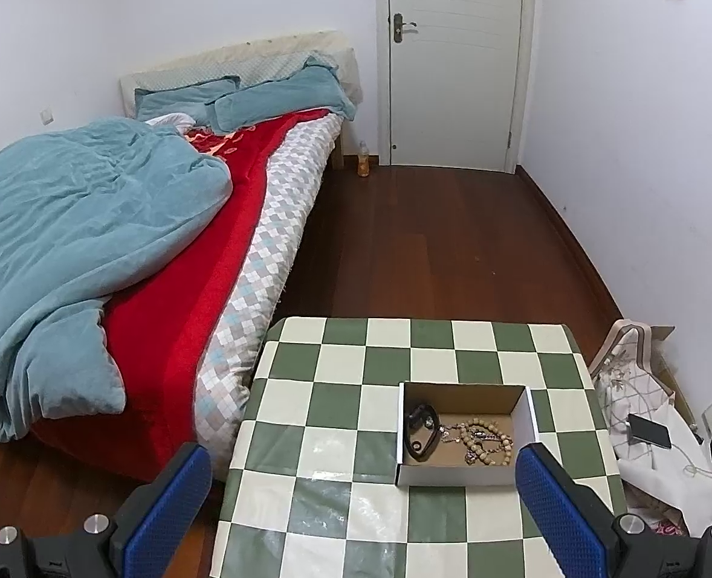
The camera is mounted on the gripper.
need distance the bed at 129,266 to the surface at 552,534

74.9 centimeters

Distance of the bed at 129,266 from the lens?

62.5 centimeters

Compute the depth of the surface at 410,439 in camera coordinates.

46.2 centimeters

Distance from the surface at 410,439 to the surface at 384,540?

14.3 centimeters

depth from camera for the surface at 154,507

7.1 centimeters

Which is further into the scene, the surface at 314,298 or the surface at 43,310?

The surface at 314,298

